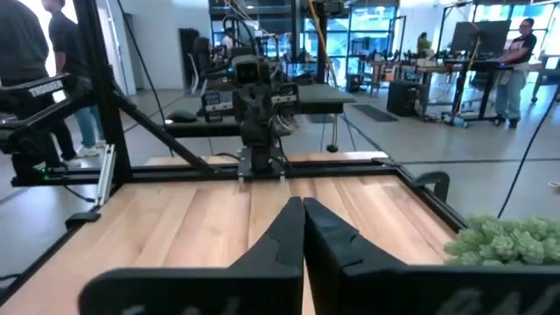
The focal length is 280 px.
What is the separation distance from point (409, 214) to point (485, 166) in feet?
9.51

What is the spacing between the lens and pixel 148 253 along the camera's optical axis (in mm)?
491

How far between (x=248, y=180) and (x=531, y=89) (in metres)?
5.94

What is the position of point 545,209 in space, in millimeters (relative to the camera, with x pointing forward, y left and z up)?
(2106, -2002, -371)

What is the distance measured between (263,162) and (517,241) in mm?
538

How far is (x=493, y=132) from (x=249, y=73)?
4.50 m

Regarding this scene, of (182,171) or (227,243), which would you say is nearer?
(227,243)

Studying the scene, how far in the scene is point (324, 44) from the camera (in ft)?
4.33

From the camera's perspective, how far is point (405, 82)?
449.5cm

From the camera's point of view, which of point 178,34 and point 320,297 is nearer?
point 320,297

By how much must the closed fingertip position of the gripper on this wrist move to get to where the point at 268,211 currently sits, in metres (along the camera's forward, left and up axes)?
(0.505, 0.032, -0.092)

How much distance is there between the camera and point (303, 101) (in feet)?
3.48

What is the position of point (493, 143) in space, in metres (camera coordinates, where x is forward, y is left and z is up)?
(3.454, -2.653, 0.208)

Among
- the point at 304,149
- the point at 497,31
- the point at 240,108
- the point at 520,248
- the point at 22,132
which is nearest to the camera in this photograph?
the point at 520,248

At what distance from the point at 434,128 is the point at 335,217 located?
4.60 m

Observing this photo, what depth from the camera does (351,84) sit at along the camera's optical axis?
17.550ft

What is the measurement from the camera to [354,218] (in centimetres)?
58.6

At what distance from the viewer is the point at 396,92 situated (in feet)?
15.19

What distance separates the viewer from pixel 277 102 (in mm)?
557

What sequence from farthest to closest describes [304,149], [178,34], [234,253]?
[178,34]
[304,149]
[234,253]

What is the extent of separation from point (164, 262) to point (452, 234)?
52.2cm

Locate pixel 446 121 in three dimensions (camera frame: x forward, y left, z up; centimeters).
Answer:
(422.3, -252.6, 58.1)

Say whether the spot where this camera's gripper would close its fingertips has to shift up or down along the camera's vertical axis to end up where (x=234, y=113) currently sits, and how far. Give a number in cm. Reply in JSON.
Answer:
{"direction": "up", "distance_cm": 10.7}

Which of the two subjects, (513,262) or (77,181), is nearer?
(513,262)

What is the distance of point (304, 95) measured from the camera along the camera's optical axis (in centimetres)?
115.3

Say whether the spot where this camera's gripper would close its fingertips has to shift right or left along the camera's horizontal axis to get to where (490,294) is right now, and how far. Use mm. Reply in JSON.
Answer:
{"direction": "right", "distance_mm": 17}

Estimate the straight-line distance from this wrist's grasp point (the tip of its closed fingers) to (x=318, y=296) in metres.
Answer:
0.04
